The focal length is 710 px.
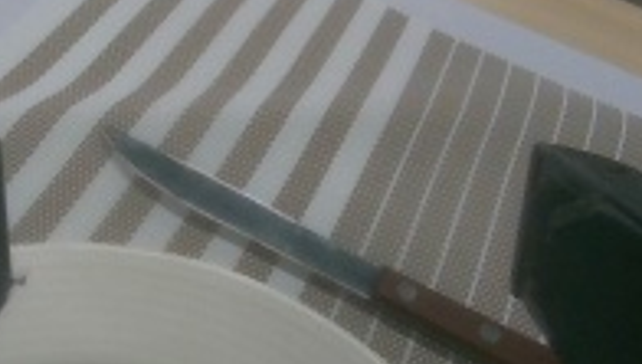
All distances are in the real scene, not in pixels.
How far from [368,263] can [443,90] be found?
0.10m

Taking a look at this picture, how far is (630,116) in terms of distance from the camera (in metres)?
0.35

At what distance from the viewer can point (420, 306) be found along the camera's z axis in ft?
0.79

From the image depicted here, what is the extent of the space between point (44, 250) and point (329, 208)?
0.11 meters

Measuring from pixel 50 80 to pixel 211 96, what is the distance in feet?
0.21

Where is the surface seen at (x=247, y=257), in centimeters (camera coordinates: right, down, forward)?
(-2.5, 2.5, 24.1)

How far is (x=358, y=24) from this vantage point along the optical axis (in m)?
0.33

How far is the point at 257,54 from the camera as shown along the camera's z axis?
303mm

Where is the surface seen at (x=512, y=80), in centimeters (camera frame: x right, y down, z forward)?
(8.4, -4.6, 33.9)

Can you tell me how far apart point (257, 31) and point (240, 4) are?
1.8cm

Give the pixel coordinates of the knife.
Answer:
(322,260)

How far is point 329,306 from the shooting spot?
9.39 inches

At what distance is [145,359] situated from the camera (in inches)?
7.26

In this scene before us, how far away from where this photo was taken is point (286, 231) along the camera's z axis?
0.827ft

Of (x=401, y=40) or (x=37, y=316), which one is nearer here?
(x=37, y=316)

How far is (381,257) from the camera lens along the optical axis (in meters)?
0.26

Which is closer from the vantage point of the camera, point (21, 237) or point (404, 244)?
point (21, 237)

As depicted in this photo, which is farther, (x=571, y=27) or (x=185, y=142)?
(x=571, y=27)
